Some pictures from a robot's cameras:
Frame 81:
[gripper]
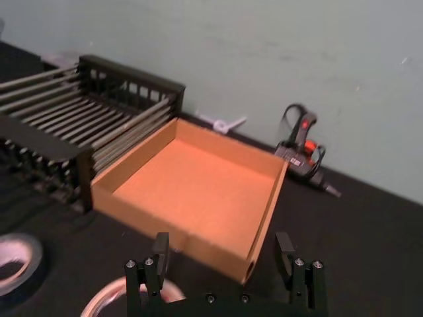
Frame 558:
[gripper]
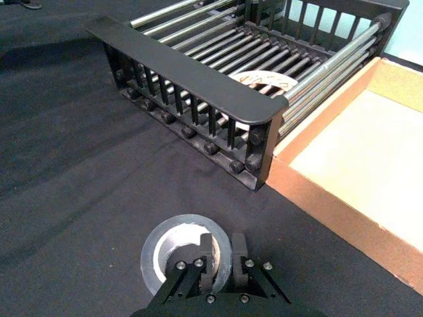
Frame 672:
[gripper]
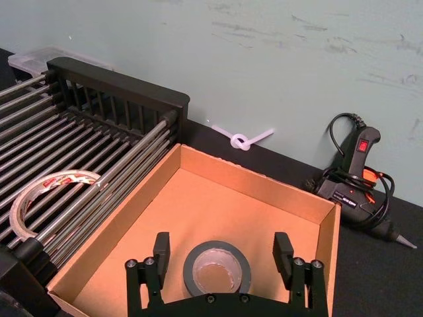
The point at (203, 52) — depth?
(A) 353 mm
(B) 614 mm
A

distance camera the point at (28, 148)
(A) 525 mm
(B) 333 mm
B

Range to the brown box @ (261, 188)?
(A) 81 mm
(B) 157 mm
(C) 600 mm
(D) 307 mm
D

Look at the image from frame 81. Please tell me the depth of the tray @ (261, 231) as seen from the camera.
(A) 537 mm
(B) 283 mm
B

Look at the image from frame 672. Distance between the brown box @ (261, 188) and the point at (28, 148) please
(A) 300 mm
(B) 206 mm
A

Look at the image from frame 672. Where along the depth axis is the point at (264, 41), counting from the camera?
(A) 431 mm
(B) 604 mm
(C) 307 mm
C

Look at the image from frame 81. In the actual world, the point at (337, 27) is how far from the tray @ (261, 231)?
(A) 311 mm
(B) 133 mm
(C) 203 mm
A

